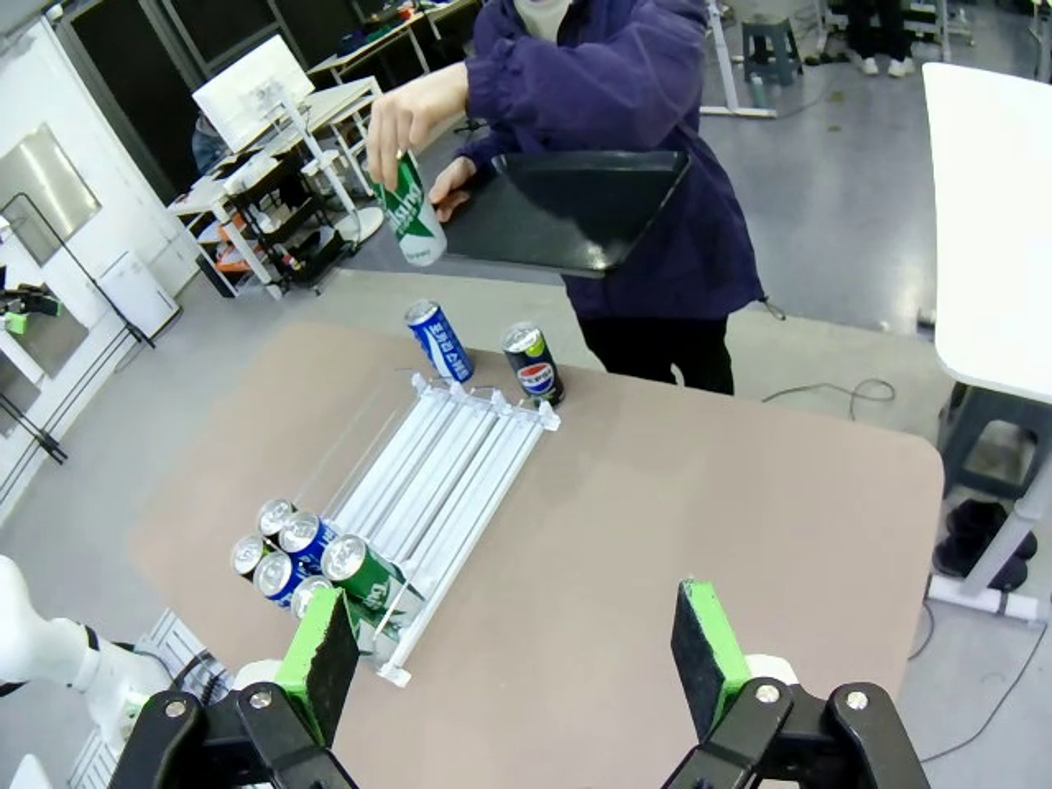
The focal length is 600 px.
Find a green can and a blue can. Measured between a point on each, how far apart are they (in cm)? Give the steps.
Green can: pixel (352, 566), depth ≈ 54.8 cm
Blue can: pixel (424, 316), depth ≈ 79.2 cm
Difference across the image ≈ 27.9 cm
Depth difference = 79.2 − 54.8 = 24.4 cm
Straight-line distance = √(difference across the image² + depth difference²) = √(27.9² + 24.4²) = 37.1 cm
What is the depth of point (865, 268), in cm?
195.3
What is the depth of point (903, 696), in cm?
108.2
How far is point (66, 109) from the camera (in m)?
2.84
